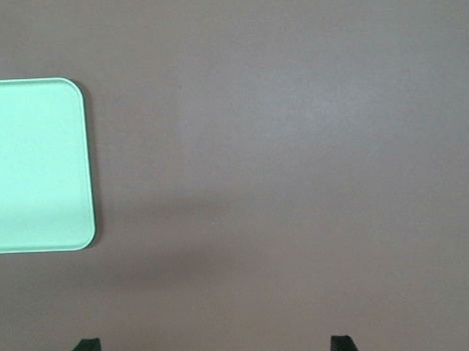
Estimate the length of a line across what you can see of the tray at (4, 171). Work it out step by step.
Real size ≈ 26.6 cm
Opposite edges: (0, 81), (7, 251)
Apparent size = √((7 - 0)² + (251 - 81)²) = 170 px
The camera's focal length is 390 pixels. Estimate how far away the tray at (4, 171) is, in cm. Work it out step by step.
Distance = focal length × real size / apparent size = 390 × 26.6 / 170 = 61.0 cm
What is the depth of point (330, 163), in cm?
60.2
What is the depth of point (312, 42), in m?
0.576
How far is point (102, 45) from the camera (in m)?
0.577
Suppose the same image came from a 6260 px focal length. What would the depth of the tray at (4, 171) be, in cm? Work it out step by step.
Distance = focal length × real size / apparent size = 6260 × 26.6 / 170 = 979.5 cm
